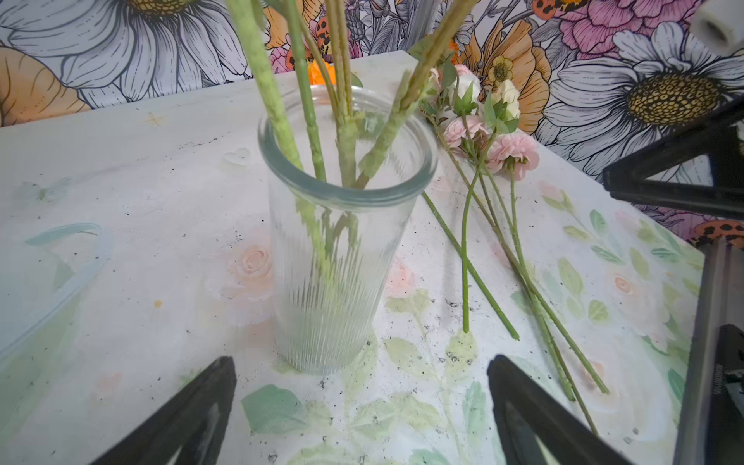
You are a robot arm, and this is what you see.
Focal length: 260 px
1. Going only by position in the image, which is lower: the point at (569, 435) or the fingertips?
the point at (569, 435)
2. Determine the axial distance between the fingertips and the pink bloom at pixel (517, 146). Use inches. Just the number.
13.6
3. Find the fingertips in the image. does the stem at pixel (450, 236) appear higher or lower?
higher
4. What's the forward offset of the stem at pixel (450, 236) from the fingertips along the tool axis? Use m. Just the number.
0.235
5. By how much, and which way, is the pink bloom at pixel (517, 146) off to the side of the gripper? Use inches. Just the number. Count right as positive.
+9.3
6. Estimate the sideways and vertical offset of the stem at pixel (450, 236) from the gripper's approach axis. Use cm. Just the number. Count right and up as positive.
+11.3, -7.8
